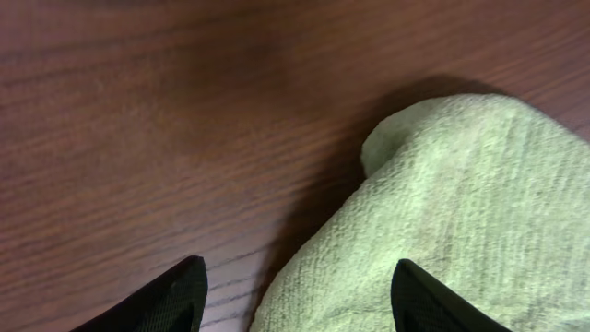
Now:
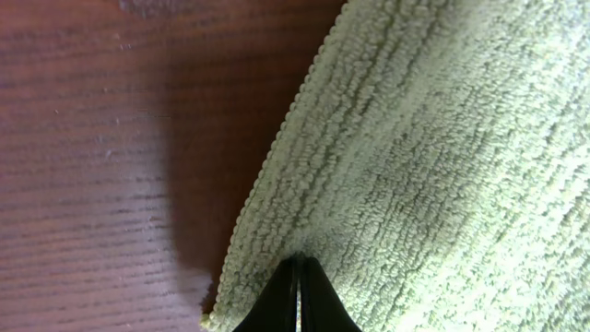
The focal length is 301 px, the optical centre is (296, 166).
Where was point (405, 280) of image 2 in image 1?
out of view
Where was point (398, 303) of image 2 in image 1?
out of view
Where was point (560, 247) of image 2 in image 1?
out of view
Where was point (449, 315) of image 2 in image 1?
out of view
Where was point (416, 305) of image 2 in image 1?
out of view
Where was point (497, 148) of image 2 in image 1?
out of view
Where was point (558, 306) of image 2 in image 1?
out of view
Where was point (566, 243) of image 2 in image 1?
out of view
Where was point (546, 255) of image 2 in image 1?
out of view
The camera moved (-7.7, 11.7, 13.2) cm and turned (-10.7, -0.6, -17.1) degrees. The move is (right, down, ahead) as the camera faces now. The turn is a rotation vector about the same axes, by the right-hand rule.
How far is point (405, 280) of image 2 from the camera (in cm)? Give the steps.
In image 1: out of view, so can't triangulate
Depth: about 9.5 cm
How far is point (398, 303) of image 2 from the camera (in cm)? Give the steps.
In image 1: out of view, so can't triangulate
Depth: about 9.7 cm
